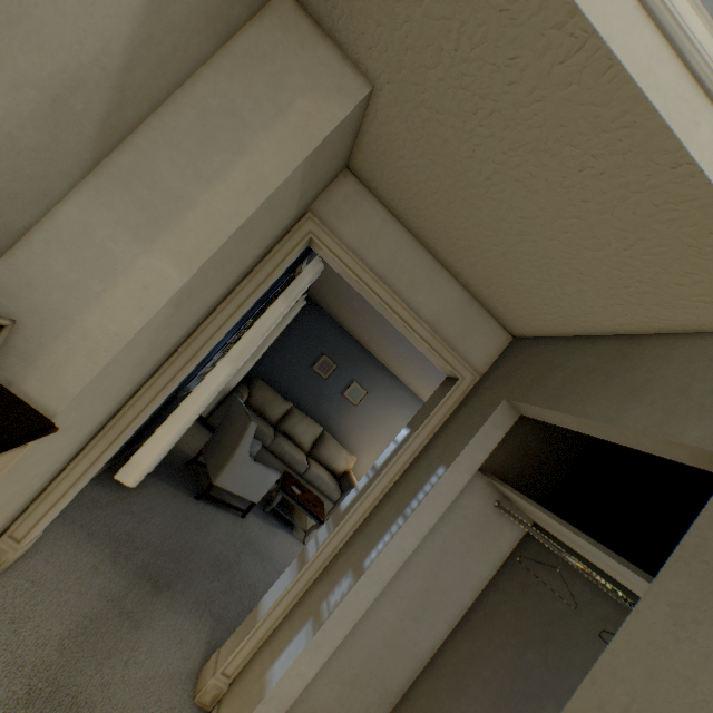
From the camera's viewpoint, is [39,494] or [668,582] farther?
[39,494]

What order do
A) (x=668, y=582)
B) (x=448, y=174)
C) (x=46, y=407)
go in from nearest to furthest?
1. (x=668, y=582)
2. (x=46, y=407)
3. (x=448, y=174)

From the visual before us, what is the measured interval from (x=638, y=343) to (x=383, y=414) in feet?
17.7

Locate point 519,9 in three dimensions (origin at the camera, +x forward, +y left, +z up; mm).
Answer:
(784, -359, 763)

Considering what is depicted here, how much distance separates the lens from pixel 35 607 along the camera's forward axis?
62.7 inches

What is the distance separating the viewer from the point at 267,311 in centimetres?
273

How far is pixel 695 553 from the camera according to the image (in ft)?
2.51

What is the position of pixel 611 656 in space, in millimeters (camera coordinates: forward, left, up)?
(752, -537, -634)

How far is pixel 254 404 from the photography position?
5.59m

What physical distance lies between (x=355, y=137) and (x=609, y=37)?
1.02 meters

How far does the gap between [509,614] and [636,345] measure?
137cm

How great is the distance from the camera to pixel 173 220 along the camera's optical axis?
115cm

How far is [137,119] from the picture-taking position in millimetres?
1095

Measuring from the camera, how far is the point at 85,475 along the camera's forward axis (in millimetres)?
1635

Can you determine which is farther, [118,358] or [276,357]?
[276,357]

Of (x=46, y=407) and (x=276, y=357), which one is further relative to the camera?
(x=276, y=357)

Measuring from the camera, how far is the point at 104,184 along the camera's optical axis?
111 cm

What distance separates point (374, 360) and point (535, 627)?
505 cm

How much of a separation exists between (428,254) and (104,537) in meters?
2.56

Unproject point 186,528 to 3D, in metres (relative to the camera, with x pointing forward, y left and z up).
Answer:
(2.83, 1.35, -1.37)

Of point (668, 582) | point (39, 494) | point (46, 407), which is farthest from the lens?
point (39, 494)

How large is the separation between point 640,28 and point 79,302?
62.3 inches

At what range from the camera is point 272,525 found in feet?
13.1
